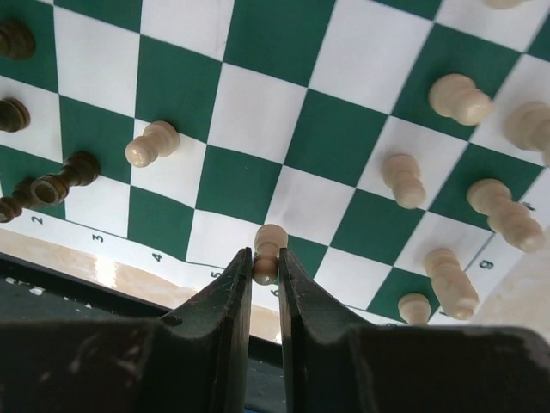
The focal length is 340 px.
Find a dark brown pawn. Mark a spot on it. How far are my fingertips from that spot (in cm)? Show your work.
Where the fingertips would meet: pixel (266, 255), depth ≈ 14.9 cm
Dark brown pawn: pixel (81, 168), depth ≈ 16.5 cm
Forward = object depth - fingertip depth = 16.5 - 14.9 = 1.6 cm
Right of the fingertips ≈ -9.2 cm
Down from the fingertips ≈ -4.0 cm
Distance = √(forward² + right² + down²) = √(1.6² + (-9.2)² + (-4.0)²) = 10.2 cm
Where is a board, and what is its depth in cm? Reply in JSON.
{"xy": [289, 96], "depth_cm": 14.5}
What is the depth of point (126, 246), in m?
0.20
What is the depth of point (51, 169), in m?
0.18
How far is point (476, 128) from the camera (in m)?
0.14
